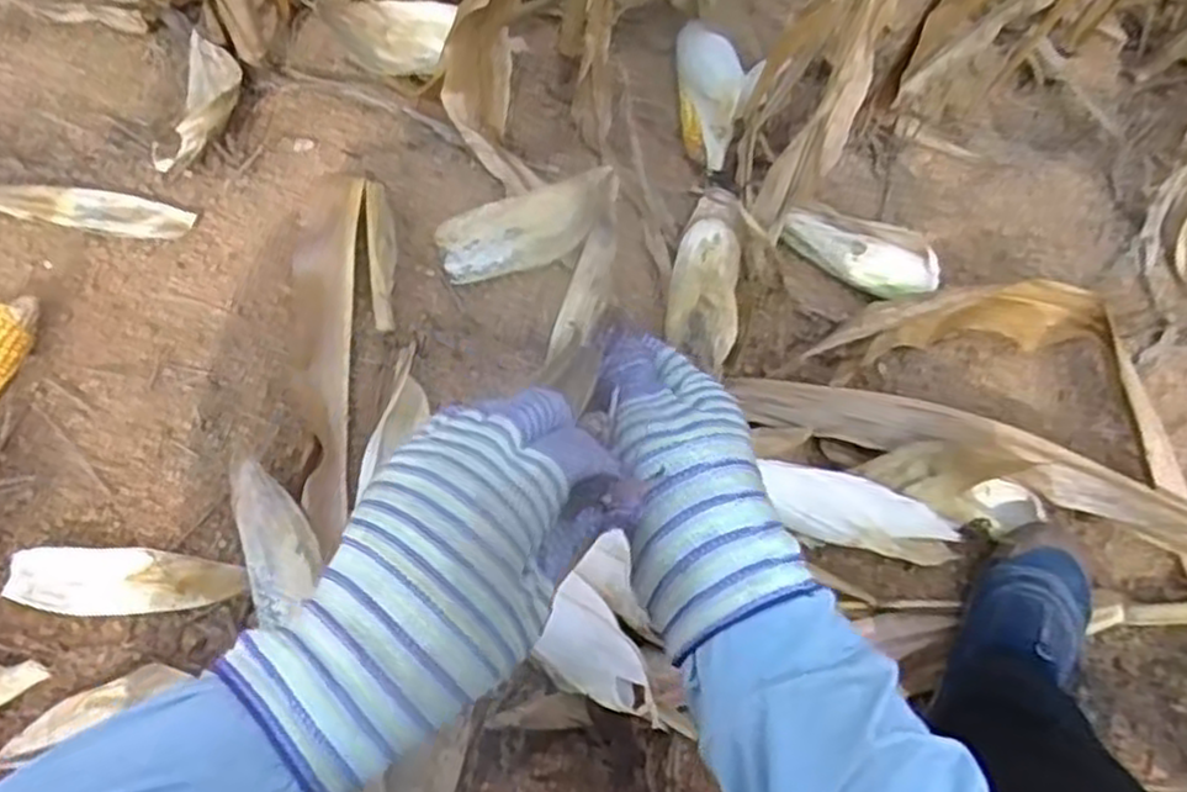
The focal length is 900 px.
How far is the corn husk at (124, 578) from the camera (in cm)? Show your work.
Endpoints: (4, 584), (248, 584)
True size ≈ 19.8 cm
Size in pixels = 248 - 4 = 244 px
Distance = focal length · true size / size in pixels = 900 · 19.8 / 244 = 73.0 cm
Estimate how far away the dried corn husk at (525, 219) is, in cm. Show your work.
Endpoints: (439, 256), (616, 197)
True size ≈ 16.7 cm
Size in pixels = √((616 - 439)² + (256 - 197)²) = 187 px
Distance = focal length · true size / size in pixels = 900 · 16.7 / 187 = 80.4 cm
